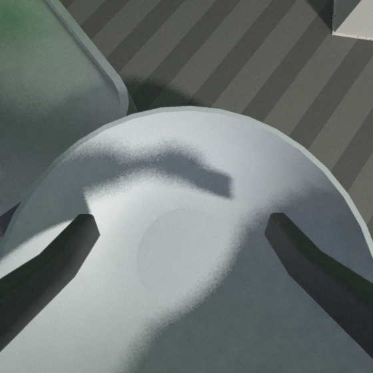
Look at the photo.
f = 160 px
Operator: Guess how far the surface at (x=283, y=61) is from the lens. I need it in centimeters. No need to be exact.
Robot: about 15 centimeters
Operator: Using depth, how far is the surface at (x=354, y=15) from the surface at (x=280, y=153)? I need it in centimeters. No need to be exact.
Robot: about 17 centimeters
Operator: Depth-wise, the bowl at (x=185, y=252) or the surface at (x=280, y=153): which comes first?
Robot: the surface at (x=280, y=153)
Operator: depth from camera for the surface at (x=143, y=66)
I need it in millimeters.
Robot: about 153 millimeters
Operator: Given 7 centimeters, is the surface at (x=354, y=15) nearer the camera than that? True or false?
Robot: false
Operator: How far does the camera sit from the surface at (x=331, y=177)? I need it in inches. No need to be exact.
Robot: about 3 inches
